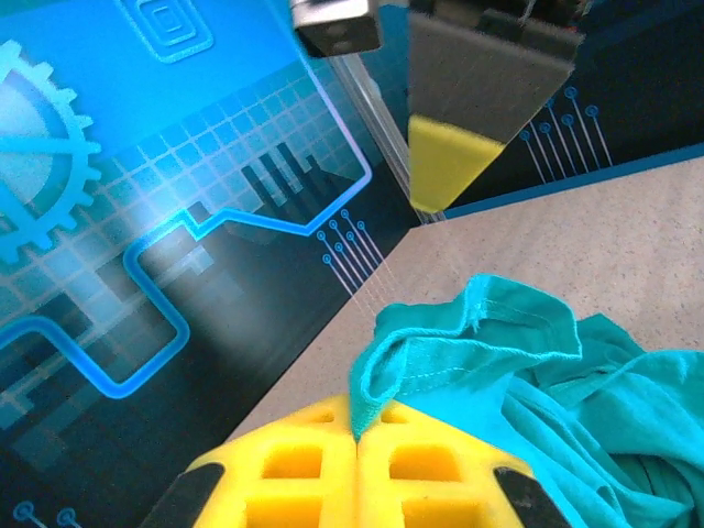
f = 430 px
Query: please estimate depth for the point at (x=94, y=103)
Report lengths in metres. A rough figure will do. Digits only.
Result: 0.56
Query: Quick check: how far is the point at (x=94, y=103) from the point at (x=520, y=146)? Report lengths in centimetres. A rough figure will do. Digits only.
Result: 66
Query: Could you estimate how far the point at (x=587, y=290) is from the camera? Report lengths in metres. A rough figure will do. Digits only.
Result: 0.45
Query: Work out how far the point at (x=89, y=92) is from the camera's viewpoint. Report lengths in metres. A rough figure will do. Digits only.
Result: 0.56
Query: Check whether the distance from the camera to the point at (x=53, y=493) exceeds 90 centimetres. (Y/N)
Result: N
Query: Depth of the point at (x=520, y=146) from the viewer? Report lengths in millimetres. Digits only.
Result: 746
